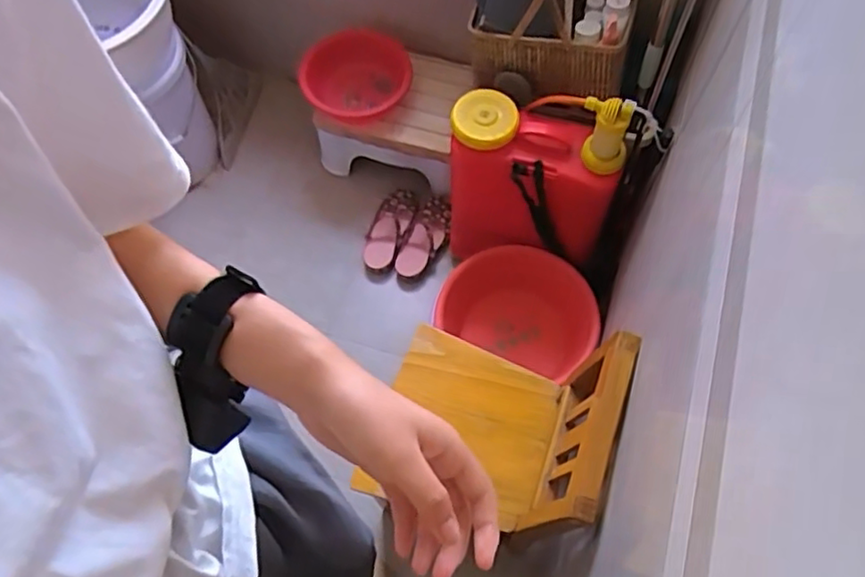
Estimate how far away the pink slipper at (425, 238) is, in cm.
156.1
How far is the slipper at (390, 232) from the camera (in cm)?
157.8
